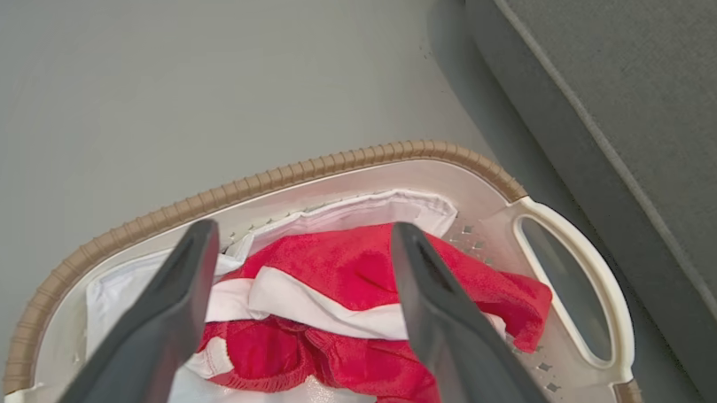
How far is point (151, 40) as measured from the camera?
0.449 metres

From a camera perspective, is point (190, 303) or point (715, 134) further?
point (715, 134)

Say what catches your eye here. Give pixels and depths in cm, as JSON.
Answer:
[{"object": "basket", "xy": [292, 169], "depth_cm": 26.7}]

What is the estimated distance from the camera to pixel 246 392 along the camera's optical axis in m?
0.279

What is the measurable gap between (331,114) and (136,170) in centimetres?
21.0

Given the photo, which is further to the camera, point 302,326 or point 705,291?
point 705,291

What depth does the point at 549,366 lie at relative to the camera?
0.957ft

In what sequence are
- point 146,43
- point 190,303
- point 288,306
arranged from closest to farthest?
point 190,303 < point 288,306 < point 146,43

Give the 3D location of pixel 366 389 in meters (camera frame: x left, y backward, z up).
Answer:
(-0.006, -0.269, -0.120)

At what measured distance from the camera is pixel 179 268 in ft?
0.299

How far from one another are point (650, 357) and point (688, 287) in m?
0.136

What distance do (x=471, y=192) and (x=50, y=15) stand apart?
1.507ft

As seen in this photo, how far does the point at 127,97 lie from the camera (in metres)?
0.412

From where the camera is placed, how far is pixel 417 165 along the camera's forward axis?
0.304 meters

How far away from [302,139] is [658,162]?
30.1cm

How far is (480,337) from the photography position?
0.268 feet

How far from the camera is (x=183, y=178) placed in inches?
15.58

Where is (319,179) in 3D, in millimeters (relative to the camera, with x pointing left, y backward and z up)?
(25, -283, 14)
